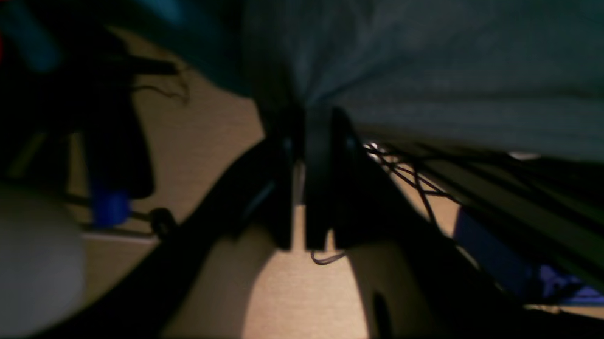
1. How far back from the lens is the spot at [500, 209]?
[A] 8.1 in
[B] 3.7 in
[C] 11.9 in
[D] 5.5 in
[C] 11.9 in
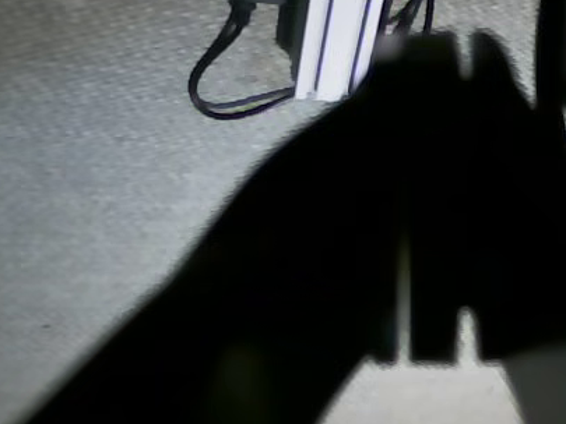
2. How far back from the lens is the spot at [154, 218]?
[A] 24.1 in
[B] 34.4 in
[B] 34.4 in
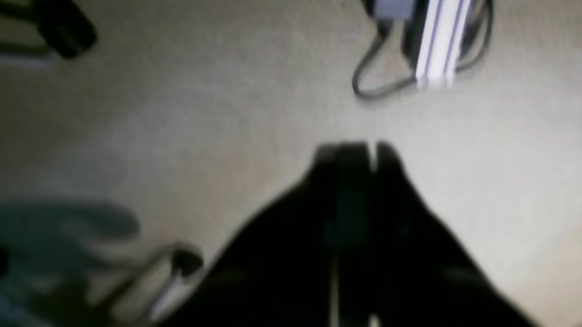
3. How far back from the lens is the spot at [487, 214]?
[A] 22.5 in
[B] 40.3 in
[B] 40.3 in
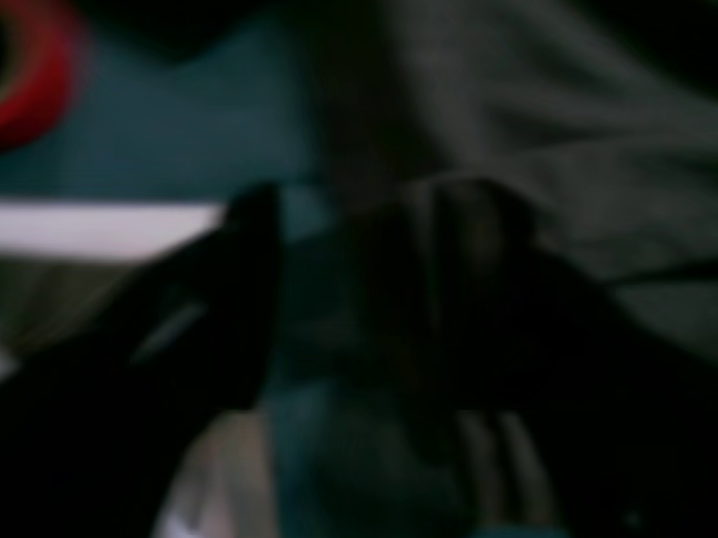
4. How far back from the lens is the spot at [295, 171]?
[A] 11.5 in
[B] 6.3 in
[B] 6.3 in
